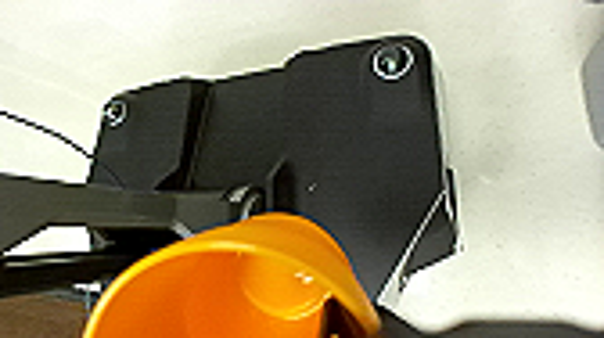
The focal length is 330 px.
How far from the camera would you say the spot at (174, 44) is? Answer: The spot at (174, 44) has a depth from the camera of 1015 millimetres.
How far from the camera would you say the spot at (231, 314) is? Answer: The spot at (231, 314) has a depth from the camera of 162 millimetres.
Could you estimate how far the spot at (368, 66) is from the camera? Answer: In camera coordinates, the spot at (368, 66) has a depth of 480 millimetres.
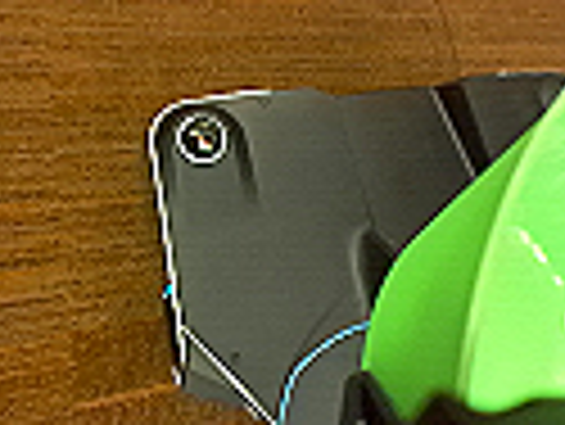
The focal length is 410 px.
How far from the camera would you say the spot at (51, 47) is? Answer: The spot at (51, 47) has a depth from the camera of 689 millimetres.
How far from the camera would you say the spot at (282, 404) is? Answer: The spot at (282, 404) has a depth from the camera of 397 millimetres.
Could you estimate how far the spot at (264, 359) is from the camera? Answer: In camera coordinates, the spot at (264, 359) has a depth of 405 millimetres.
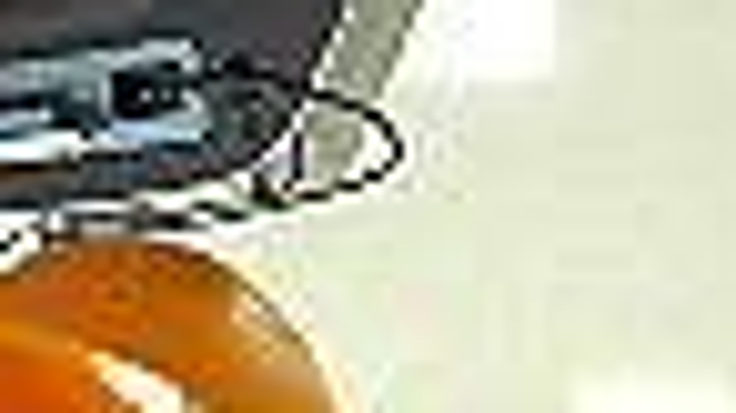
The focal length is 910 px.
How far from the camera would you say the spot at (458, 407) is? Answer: The spot at (458, 407) has a depth from the camera of 884 millimetres.
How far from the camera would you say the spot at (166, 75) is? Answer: The spot at (166, 75) has a depth from the camera of 443 millimetres.
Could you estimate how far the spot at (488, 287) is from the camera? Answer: In camera coordinates, the spot at (488, 287) has a depth of 834 millimetres.
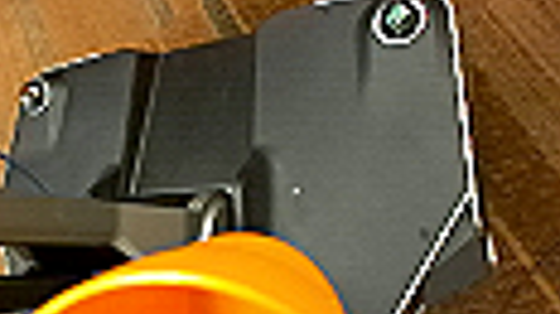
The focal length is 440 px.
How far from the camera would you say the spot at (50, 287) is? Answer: The spot at (50, 287) has a depth from the camera of 405 millimetres.
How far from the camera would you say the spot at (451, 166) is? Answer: The spot at (451, 166) has a depth from the camera of 429 millimetres.
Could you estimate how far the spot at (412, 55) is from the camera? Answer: In camera coordinates, the spot at (412, 55) has a depth of 476 millimetres.
